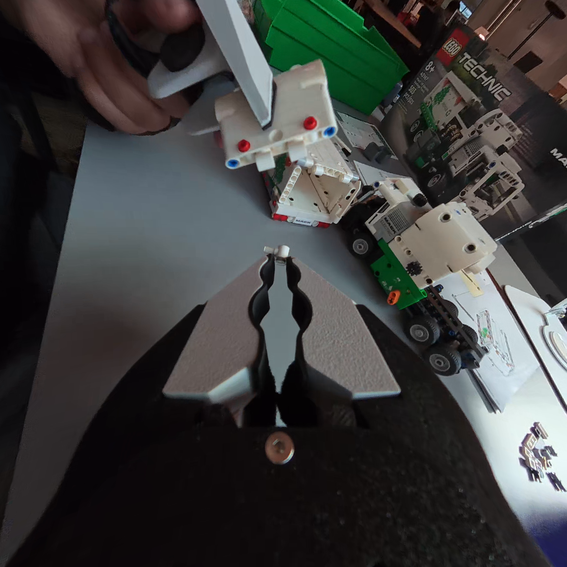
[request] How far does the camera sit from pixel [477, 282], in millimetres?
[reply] 365
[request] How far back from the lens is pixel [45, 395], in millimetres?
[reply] 116
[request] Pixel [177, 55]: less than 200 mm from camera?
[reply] Yes
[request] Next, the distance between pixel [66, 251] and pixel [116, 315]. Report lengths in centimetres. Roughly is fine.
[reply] 5
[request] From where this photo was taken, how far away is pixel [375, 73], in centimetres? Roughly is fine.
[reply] 48
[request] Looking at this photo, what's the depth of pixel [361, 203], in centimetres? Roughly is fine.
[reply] 26
